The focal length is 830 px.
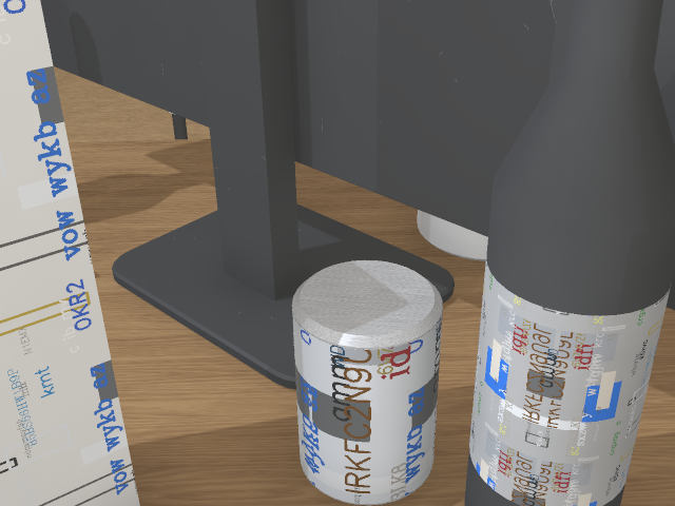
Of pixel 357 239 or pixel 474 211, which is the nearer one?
pixel 474 211

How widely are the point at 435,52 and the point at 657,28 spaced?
157 mm

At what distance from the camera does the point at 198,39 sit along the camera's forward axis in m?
0.57

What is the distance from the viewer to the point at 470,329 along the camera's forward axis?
566 mm

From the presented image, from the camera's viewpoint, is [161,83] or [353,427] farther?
[161,83]

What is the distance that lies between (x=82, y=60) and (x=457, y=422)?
1.413ft

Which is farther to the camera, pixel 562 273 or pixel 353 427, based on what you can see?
pixel 353 427

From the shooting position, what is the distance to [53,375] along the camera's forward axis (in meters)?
0.37

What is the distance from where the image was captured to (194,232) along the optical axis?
666 millimetres

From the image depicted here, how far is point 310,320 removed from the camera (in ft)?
1.28

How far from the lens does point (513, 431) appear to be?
1.196 feet

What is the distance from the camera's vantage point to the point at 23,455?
0.38 metres

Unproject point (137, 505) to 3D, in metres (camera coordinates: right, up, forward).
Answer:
(-0.104, -0.131, 0.430)

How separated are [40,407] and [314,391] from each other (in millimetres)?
126

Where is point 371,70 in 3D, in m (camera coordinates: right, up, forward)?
(0.019, 0.103, 0.469)

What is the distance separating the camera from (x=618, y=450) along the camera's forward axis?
1.198 feet

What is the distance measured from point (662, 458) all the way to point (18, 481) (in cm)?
33.6
